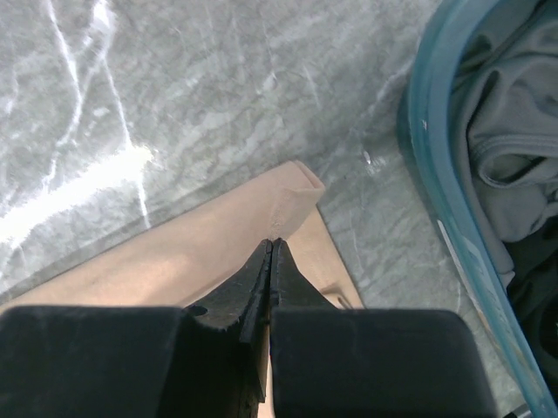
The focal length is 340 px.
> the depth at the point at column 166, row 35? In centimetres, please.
20.6 centimetres
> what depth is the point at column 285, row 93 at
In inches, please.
8.8 inches
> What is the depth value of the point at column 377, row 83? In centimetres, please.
23.3 centimetres
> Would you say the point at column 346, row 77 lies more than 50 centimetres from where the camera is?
No
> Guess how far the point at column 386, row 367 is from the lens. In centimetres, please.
3.1 centimetres
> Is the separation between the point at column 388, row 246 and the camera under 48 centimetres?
Yes
